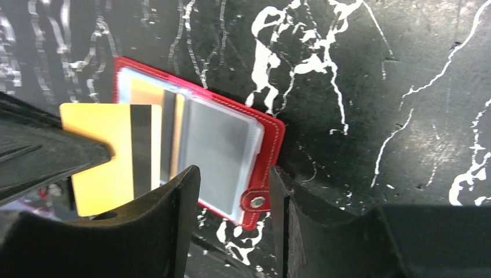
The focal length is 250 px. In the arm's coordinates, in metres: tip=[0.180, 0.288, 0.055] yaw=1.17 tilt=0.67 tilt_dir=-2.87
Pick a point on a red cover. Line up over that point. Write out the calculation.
Red cover: pixel (258, 189)
Spot straight below the gripper: (253, 152)
Gap right in the image ≈ 0.004 m
Gap up in the image ≈ -0.028 m
Image right, in the arm's axes = (cos(yaw), sin(yaw)) = (cos(1.17), sin(1.17)) = (0.390, 0.921)
Image up, in the arm's axes = (-sin(yaw), cos(yaw)) = (-0.921, 0.390)
Move = gap right × image right + gap up × image up = 0.004 × (0.390, 0.921) + (-0.028) × (-0.921, 0.390) = (0.027, -0.007) m
Goal = tip + move = (0.180, 0.288) + (0.027, -0.007) = (0.207, 0.281) m
Length of the move = √(0.027² + (-0.007)²) = 0.028 m
Lined up before moving (within 0.02 m)? 0.028 ≥ 0.02, so no
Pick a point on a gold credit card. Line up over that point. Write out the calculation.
Gold credit card: pixel (123, 125)
Spot straight below the gripper: (253, 152)
Gap right in the image ≈ -0.069 m
Gap up in the image ≈ 0.024 m
Image right, in the arm's axes = (cos(yaw), sin(yaw)) = (cos(1.17), sin(1.17)) = (0.390, 0.921)
Image up, in the arm's axes = (-sin(yaw), cos(yaw)) = (-0.921, 0.390)
Move = gap right × image right + gap up × image up = -0.069 × (0.390, 0.921) + 0.024 × (-0.921, 0.390) = (-0.049, -0.054) m
Goal = tip + move = (0.180, 0.288) + (-0.049, -0.054) = (0.131, 0.234) m
Length of the move = √((-0.049)² + (-0.054)²) = 0.073 m
Lined up before moving (within 0.02 m)? 0.073 ≥ 0.02, so no
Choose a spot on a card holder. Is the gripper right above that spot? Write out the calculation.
Card holder: pixel (222, 137)
Spot straight below the gripper: (253, 152)
Gap right in the image ≈ -0.025 m
Gap up in the image ≈ 0.008 m
Image right, in the arm's axes = (cos(yaw), sin(yaw)) = (cos(1.17), sin(1.17)) = (0.390, 0.921)
Image up, in the arm's axes = (-sin(yaw), cos(yaw)) = (-0.921, 0.390)
Move = gap right × image right + gap up × image up = -0.025 × (0.390, 0.921) + 0.008 × (-0.921, 0.390) = (-0.017, -0.020) m
Goal = tip + move = (0.180, 0.288) + (-0.017, -0.020) = (0.163, 0.268) m
Length of the move = √((-0.017)² + (-0.020)²) = 0.026 m
Lined up (within 0.02 m)? 0.026 ≥ 0.02, so no
